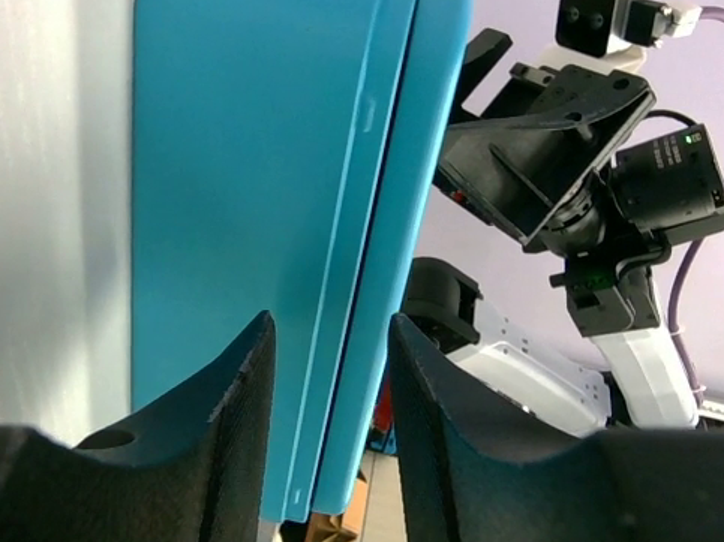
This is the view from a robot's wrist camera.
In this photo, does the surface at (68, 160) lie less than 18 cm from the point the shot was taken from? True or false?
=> True.
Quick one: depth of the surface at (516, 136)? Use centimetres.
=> About 28.7 cm.
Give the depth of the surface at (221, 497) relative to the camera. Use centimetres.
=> About 7.3 cm.
